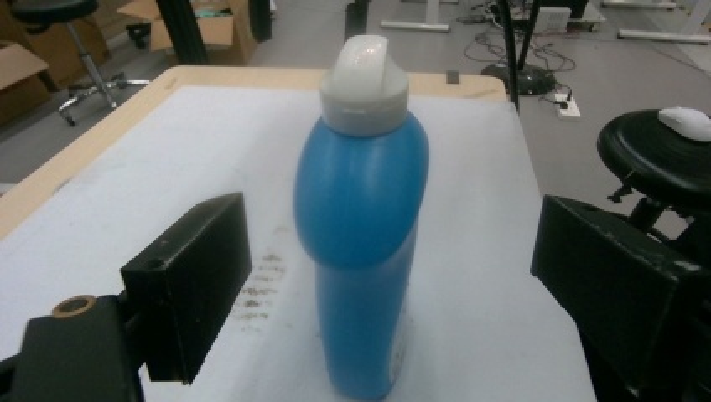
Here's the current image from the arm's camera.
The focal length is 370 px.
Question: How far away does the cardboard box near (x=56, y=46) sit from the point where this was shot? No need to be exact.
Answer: 2.24 meters

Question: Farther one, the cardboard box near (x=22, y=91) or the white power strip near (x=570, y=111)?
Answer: the cardboard box

